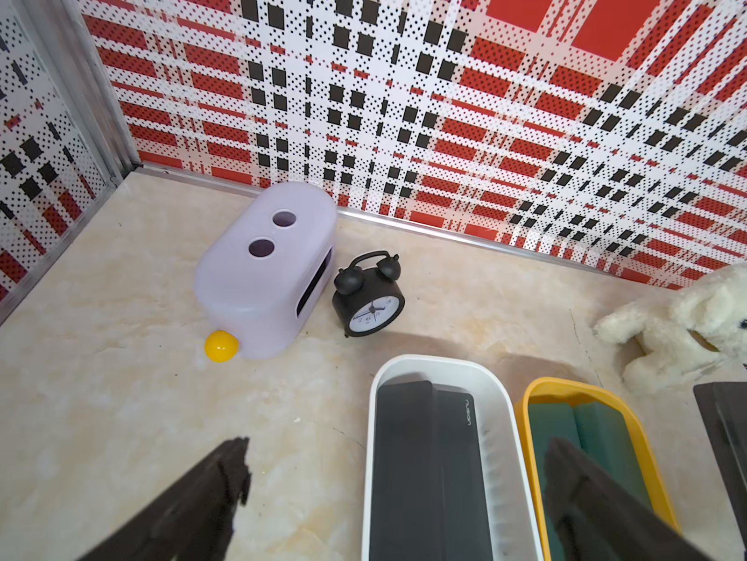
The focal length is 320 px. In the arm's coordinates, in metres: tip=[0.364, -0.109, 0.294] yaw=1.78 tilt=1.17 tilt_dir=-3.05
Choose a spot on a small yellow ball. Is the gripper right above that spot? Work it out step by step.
Small yellow ball: at (221, 345)
Where the gripper would land: (319, 521)
Gap right in the picture: about -0.118 m
Gap up in the picture: about 0.128 m
Picture right, in the arm's axes = (cos(yaw), sin(yaw)) = (cos(1.78), sin(1.78)) = (-0.208, 0.978)
Picture up, in the arm's axes = (-sin(yaw), cos(yaw)) = (-0.978, -0.208)
Move = gap right * picture right + gap up * picture up = -0.118 * (-0.208, 0.978) + 0.128 * (-0.978, -0.208) = (-0.101, -0.142) m
New position = tip + move = (0.364, -0.109) + (-0.101, -0.142) = (0.263, -0.251) m
Distance to move = sqrt((-0.101)^2 + (-0.142)^2) = 0.174 m
Lined up (within 0.02 m)? 0.174 >= 0.02, so no
